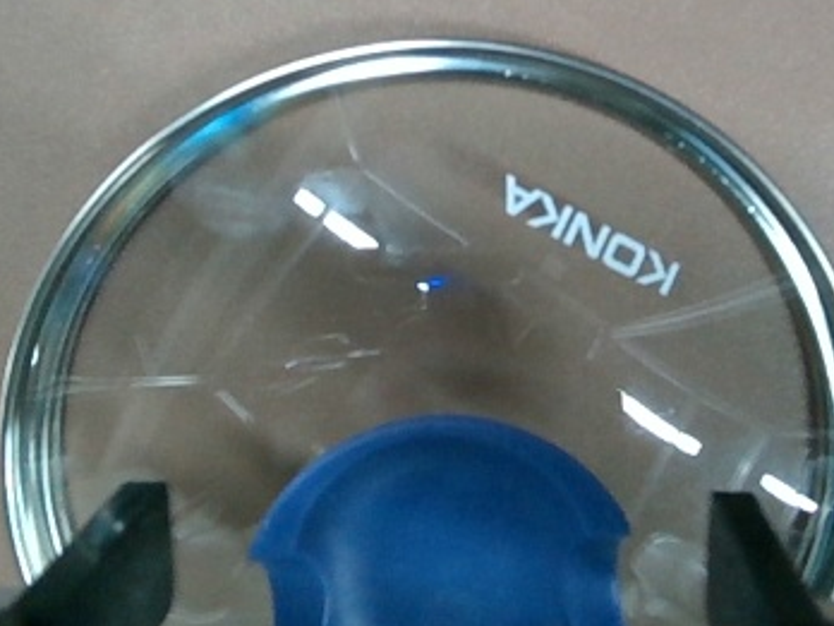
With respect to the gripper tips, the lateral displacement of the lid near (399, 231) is 0.9 centimetres to the left.
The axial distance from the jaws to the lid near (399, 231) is 2.2 centimetres.
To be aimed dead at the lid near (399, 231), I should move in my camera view up.
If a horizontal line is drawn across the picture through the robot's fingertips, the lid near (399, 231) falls above it.
